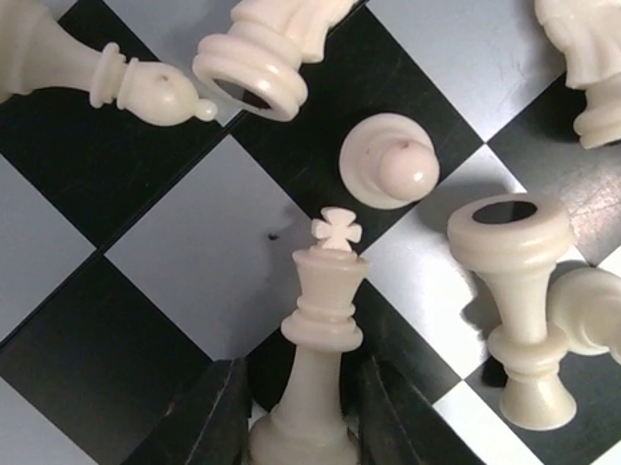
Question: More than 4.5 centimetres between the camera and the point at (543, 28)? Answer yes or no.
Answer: yes

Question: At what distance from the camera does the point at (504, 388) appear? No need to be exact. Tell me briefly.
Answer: The point at (504, 388) sits about 10 centimetres away.

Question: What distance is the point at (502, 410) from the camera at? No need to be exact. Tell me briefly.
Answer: 10 centimetres.

